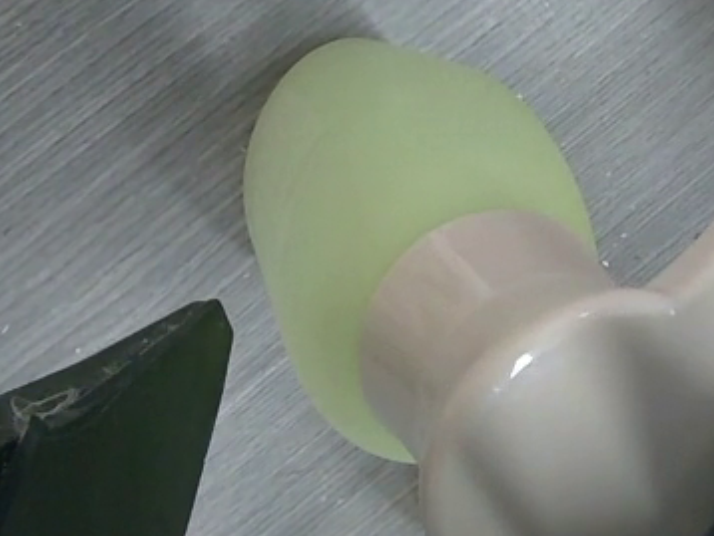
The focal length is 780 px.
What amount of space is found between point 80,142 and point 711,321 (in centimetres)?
20.1

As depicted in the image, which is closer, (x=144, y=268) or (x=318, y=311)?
(x=318, y=311)

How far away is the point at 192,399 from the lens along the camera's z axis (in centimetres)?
13.6

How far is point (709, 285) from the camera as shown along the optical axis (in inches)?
3.91

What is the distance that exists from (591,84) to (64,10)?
0.174 metres

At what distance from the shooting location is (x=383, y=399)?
0.418 feet

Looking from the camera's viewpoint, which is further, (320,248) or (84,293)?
(84,293)

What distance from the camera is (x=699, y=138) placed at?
0.960 feet

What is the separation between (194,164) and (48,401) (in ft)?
0.538

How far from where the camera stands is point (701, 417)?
0.102 metres

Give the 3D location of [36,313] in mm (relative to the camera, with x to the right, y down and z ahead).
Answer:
(-100, 14, 261)

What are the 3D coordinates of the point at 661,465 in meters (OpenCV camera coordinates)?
(0.041, 0.027, 0.102)

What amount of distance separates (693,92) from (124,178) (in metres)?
0.207

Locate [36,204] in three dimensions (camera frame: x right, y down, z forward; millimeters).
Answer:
(-96, -20, 250)

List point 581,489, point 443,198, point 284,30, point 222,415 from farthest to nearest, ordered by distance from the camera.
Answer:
point 222,415 > point 284,30 > point 443,198 > point 581,489

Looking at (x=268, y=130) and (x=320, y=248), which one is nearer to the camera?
(x=320, y=248)

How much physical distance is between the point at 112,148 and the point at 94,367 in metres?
0.150

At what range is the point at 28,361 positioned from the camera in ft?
0.873

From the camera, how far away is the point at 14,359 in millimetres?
265

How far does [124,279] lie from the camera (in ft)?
0.864

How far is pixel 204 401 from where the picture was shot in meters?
0.143

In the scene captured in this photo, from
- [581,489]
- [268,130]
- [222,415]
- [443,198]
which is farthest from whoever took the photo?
[222,415]
